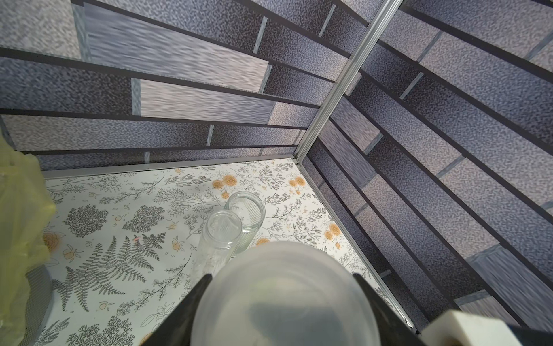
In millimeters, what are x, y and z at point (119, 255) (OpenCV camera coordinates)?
(-285, 139, 345)

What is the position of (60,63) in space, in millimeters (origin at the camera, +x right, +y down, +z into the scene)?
(-349, -162, 309)

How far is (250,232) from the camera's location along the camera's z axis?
357 mm

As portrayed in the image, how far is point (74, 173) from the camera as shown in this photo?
40.8 centimetres

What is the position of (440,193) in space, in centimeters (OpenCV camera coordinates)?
(41.2, 5.1, 49.6)

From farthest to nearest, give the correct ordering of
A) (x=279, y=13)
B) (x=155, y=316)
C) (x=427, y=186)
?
(x=427, y=186) > (x=279, y=13) > (x=155, y=316)

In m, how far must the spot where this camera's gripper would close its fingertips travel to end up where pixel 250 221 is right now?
0.28

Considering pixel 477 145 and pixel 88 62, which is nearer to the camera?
pixel 88 62

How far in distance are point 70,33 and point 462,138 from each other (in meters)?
0.77

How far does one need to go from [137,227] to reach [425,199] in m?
0.69

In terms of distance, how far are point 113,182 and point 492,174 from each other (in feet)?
2.71

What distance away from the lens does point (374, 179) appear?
62.8 cm

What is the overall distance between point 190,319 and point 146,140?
1.681 ft

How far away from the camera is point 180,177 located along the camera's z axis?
50.4 cm

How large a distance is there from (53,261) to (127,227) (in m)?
0.10

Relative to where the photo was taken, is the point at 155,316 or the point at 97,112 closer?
the point at 155,316

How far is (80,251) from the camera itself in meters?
0.33

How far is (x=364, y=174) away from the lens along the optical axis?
25.69 inches

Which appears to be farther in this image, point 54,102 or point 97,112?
point 97,112

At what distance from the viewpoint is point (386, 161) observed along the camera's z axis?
592 mm

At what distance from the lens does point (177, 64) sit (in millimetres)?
397

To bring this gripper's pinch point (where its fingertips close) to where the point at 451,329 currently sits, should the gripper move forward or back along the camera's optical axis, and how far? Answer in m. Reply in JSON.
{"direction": "back", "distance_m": 0.018}

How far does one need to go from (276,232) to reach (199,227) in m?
0.19

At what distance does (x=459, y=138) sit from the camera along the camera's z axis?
0.46 m

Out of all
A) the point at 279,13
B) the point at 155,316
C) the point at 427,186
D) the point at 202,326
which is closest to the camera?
the point at 202,326

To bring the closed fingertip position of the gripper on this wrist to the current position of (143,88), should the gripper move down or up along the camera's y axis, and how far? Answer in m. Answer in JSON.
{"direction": "up", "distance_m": 0.209}

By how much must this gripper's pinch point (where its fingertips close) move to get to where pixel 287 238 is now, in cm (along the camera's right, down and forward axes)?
(2.0, 11.8, 43.0)
